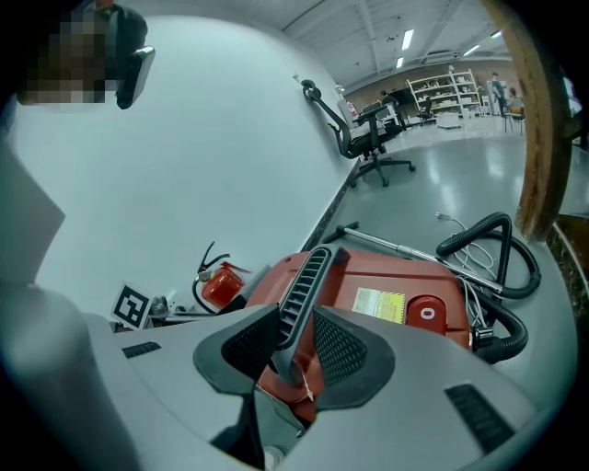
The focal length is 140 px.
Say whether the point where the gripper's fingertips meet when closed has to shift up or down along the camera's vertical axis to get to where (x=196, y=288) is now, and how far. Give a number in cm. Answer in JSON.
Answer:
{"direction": "down", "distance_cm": 12.6}

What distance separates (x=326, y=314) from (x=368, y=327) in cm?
3.2

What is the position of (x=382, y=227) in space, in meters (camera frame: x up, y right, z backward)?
(0.047, 0.504, -0.744)

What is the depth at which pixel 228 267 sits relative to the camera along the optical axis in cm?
42.6

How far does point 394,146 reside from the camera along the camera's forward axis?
1.90m

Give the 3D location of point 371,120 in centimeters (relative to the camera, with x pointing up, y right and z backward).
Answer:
(87.7, 56.8, -80.5)

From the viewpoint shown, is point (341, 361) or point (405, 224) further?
point (405, 224)

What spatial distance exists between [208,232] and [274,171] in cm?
47.1

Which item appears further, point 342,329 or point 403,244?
point 403,244

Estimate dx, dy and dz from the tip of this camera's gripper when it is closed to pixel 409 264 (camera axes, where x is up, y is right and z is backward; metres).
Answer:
(0.023, 0.126, -0.015)

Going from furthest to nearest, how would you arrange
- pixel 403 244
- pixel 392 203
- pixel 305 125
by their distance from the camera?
pixel 305 125 > pixel 392 203 > pixel 403 244

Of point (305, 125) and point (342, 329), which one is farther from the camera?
point (305, 125)

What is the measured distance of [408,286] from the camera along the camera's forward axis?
10.7 centimetres

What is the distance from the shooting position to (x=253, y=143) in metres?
0.62

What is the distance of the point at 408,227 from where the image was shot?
0.64 m

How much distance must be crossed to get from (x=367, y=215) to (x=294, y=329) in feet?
3.17

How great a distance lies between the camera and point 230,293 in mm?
395

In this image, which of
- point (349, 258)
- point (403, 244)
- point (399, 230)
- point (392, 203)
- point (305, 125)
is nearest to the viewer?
point (349, 258)

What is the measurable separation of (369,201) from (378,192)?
5.96 inches

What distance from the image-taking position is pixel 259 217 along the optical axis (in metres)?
0.64

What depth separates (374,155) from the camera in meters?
1.18

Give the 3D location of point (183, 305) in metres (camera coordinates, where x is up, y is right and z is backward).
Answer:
(-0.244, -0.393, -0.372)

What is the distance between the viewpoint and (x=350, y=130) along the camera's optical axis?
3.330 ft

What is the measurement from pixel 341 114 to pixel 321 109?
2.624 feet

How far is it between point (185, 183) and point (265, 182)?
369 millimetres

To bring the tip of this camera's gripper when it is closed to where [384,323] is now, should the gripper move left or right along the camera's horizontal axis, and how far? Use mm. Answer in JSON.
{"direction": "right", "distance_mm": 60}

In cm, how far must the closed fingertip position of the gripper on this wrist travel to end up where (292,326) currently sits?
2.5
